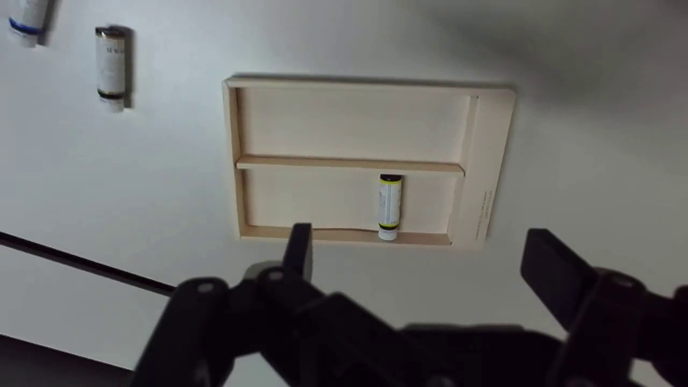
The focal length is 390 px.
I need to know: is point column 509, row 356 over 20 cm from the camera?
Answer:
No.
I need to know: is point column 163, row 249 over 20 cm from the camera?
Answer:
Yes.
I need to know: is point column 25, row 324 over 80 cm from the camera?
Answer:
No.
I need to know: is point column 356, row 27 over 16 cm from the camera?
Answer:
Yes.
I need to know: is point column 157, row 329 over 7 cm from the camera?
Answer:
Yes.
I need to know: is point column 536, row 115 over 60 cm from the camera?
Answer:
No.
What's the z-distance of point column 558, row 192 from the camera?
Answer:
44.8 cm.
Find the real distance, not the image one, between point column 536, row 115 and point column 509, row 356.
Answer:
38.2 cm.
